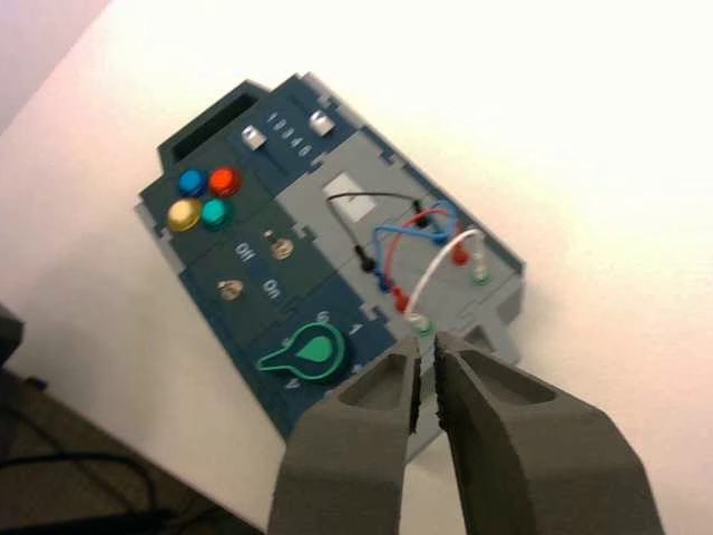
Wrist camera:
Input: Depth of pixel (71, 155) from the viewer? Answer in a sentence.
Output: The camera is separated from pixel (71, 155) by 67.0 centimeters.
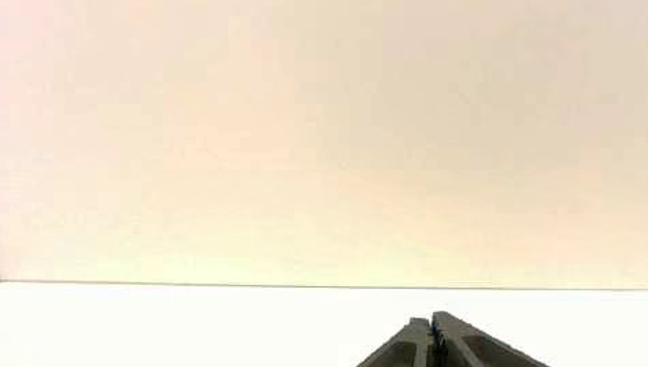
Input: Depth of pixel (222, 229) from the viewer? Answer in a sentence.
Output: The camera is separated from pixel (222, 229) by 73.5 centimeters.
